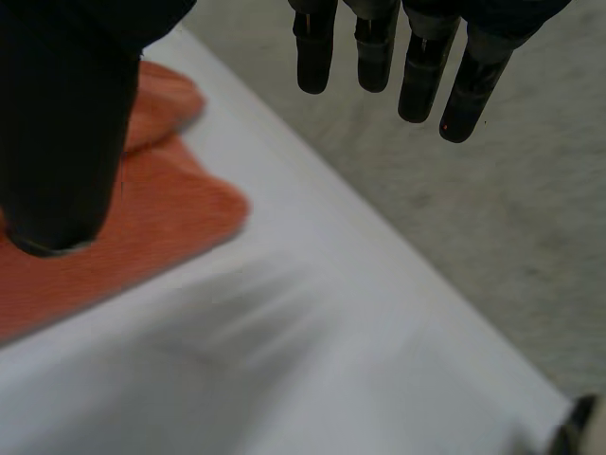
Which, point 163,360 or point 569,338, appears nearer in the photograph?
point 163,360

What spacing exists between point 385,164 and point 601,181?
0.311 meters

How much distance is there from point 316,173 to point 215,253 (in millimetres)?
358

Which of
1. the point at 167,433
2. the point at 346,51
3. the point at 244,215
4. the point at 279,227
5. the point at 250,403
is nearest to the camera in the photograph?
the point at 167,433

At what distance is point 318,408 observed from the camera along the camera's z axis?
0.818 ft

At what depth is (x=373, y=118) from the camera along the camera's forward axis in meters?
0.665

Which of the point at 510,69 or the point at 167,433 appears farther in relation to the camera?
the point at 510,69

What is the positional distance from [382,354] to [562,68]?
488 mm

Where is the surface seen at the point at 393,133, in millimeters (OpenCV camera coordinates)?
(164, -159, 651)

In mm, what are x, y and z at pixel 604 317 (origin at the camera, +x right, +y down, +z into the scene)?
(442, 134, 536)

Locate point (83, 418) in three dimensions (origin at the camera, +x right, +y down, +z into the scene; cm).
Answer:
(-9.5, 8.6, 16.3)

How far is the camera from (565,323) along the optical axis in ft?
1.835

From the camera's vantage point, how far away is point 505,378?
0.477 m

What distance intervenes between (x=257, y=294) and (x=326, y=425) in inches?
4.17

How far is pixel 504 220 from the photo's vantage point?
583 millimetres

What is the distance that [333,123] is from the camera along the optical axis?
2.305ft

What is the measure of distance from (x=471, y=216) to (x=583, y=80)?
239 millimetres

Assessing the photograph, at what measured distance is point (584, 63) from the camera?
1.679 feet

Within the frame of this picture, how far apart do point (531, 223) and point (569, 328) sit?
168 mm

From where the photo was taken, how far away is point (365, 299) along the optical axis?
40.0 cm

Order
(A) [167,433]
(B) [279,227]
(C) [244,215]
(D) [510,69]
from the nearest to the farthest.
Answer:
(A) [167,433] < (C) [244,215] < (B) [279,227] < (D) [510,69]

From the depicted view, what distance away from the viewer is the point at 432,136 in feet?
2.035

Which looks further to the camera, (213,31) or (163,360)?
(213,31)
